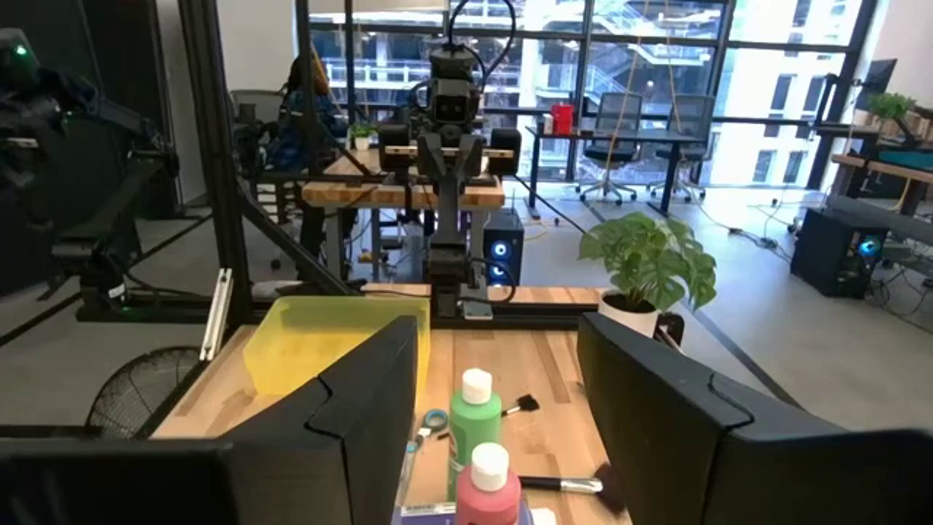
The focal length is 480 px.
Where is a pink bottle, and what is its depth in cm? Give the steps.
Position in the image: (487, 481)
Opposite edges: (458, 484), (519, 484)
Size in pixels = 519 - 458 = 61 px
Physical size: about 4.6 cm
Depth = focal length * physical size / size in pixels = 480 * 4.6 / 61 = 36.2 cm
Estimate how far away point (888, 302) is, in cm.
289.4
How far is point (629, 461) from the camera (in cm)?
8.9
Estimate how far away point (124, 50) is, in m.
3.38
